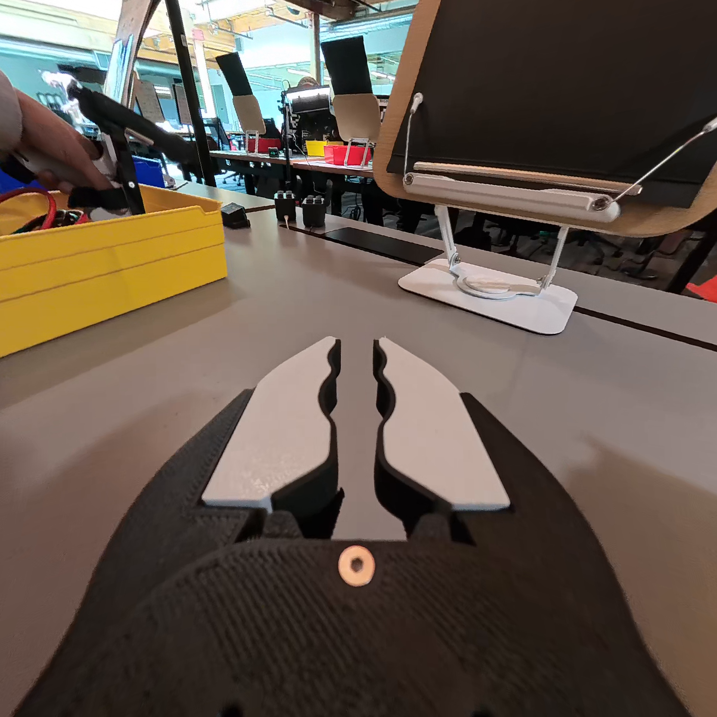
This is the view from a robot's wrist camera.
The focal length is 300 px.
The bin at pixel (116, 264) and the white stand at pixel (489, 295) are 17.8 inches apart.
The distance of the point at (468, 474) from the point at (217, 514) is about 2.2 inches.
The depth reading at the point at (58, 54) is 174.5 inches.
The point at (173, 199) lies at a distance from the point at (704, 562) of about 25.2 inches.
